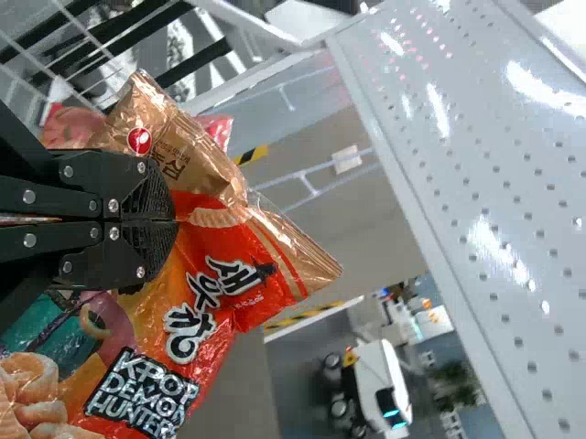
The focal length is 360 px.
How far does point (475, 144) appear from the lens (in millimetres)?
312

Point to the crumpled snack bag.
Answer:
(229, 265)

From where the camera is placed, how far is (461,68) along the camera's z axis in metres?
0.36

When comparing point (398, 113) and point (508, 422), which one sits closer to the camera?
point (508, 422)

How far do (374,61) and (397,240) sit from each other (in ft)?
4.36

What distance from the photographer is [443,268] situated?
275mm

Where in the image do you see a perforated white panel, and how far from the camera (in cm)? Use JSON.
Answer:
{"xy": [476, 183], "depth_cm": 29.6}

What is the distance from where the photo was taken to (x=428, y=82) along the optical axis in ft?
1.19

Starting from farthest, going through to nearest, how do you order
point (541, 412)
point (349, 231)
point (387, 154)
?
point (349, 231)
point (387, 154)
point (541, 412)

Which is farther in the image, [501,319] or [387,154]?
[387,154]

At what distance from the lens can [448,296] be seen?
10.39 inches

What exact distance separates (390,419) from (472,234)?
11.388 ft

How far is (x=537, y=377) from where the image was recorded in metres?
0.22

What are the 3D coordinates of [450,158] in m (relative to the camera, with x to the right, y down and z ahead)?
(0.135, -0.052, 0.315)

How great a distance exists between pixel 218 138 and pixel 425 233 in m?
0.27

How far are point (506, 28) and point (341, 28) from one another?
194mm

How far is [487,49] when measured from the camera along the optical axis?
0.35m

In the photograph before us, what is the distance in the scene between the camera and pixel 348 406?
131.63 inches

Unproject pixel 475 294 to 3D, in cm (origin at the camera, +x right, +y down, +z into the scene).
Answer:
(12.8, 5.5, 25.7)
